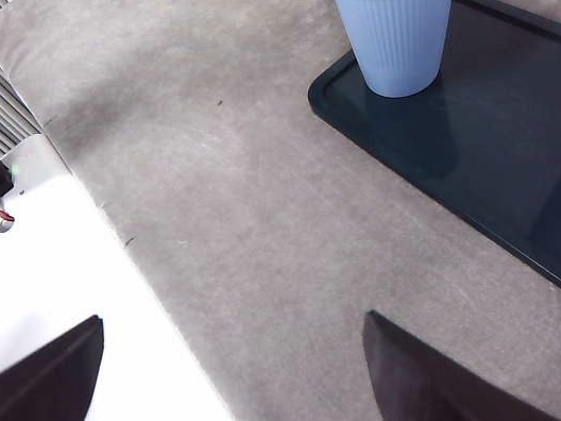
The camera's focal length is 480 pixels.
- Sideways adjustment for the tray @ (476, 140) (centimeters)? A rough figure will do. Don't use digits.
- seventeen centimetres right
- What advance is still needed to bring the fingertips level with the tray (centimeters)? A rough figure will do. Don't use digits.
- twenty-two centimetres
